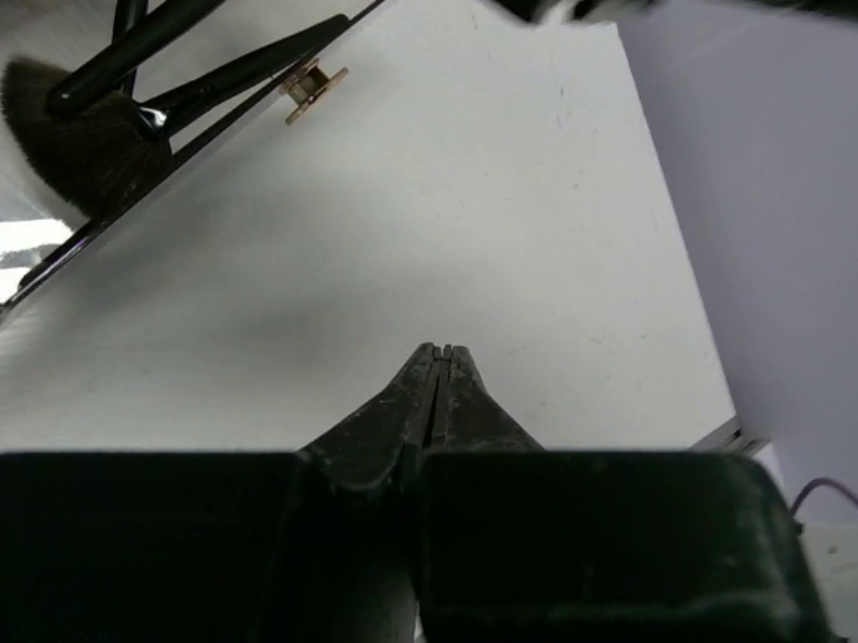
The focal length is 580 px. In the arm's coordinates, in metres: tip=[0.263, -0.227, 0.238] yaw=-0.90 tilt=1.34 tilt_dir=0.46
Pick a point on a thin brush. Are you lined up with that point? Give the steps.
Thin brush: pixel (104, 156)
Spot straight below the gripper: (169, 437)
Offset right in the picture ≈ -0.070 m
Offset up in the picture ≈ 0.097 m
Picture right, in the arm's axes = (cos(yaw), sin(yaw)) = (cos(-0.90), sin(-0.90)) = (0.622, -0.783)
Picture up, in the arm's axes = (-sin(yaw), cos(yaw)) = (0.783, 0.622)
Move = offset right × picture right + offset up × picture up = -0.070 × (0.622, -0.783) + 0.097 × (0.783, 0.622) = (0.032, 0.115) m
Goal = tip + move = (0.263, -0.227) + (0.032, 0.115) = (0.295, -0.112) m
Length of the move = √(0.032² + 0.115²) = 0.119 m
Lined up (within 0.02 m)? 0.119 ≥ 0.02, so no
